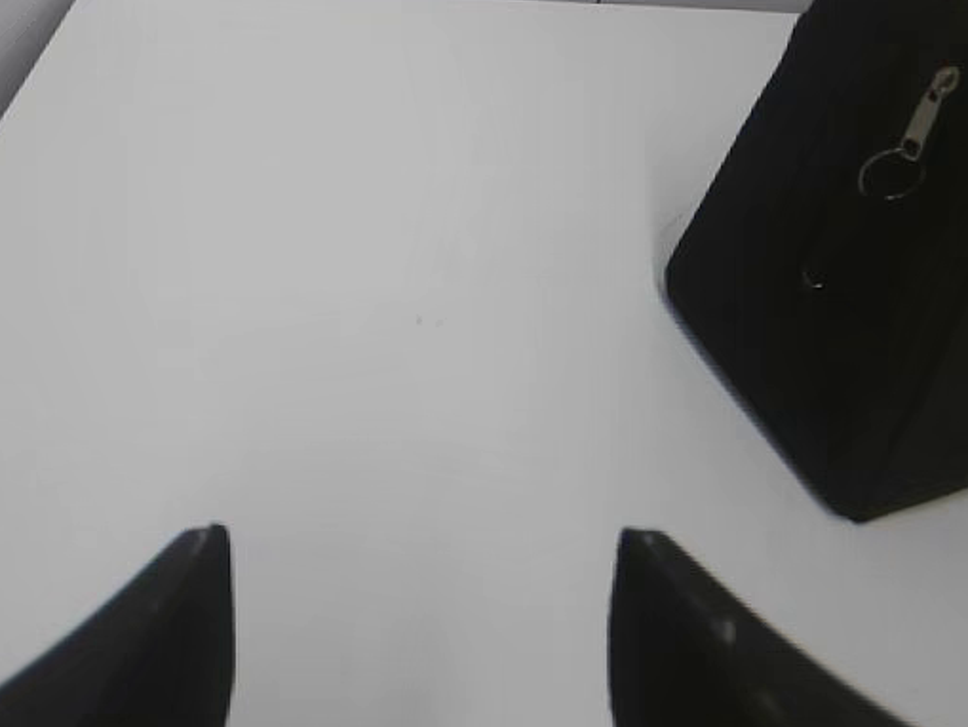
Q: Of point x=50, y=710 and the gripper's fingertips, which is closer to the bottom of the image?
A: point x=50, y=710
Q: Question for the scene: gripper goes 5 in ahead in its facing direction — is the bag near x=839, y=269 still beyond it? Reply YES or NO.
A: YES
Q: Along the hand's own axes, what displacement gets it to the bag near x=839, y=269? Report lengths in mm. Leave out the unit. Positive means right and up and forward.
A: 163, -24, 250
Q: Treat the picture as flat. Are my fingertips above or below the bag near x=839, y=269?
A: below
